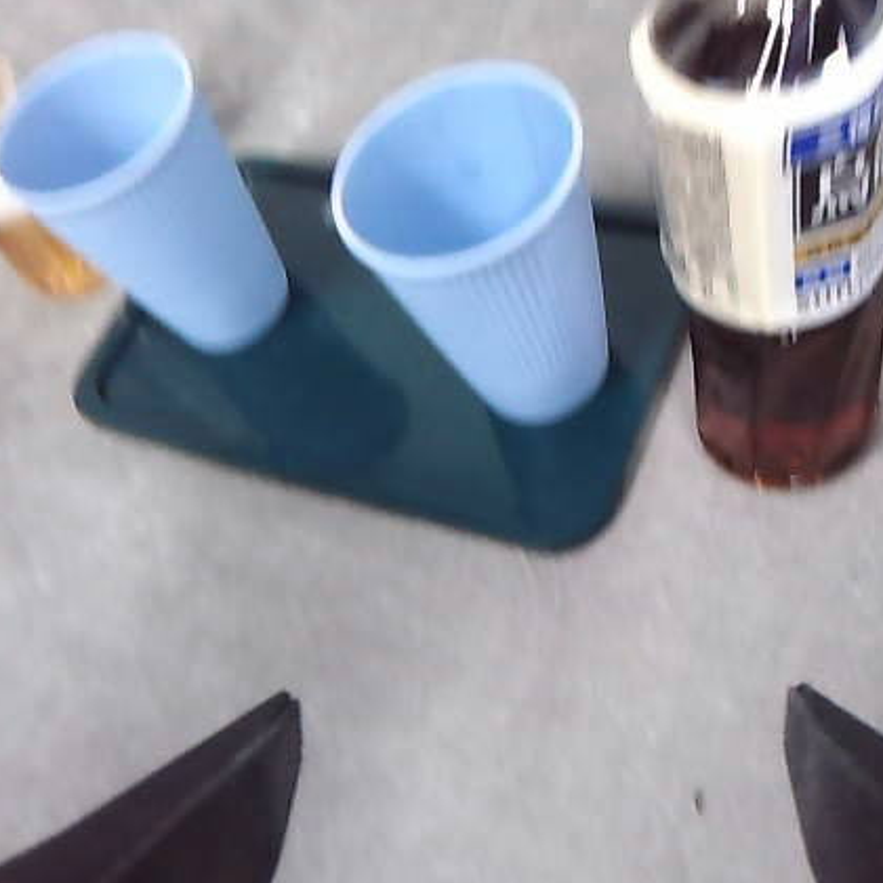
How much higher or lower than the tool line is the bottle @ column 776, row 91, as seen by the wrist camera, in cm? up: 7.9
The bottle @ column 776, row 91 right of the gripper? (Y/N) Y
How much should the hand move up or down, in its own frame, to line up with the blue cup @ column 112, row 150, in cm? up: 6.2
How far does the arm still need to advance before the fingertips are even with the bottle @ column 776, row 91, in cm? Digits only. 12.0
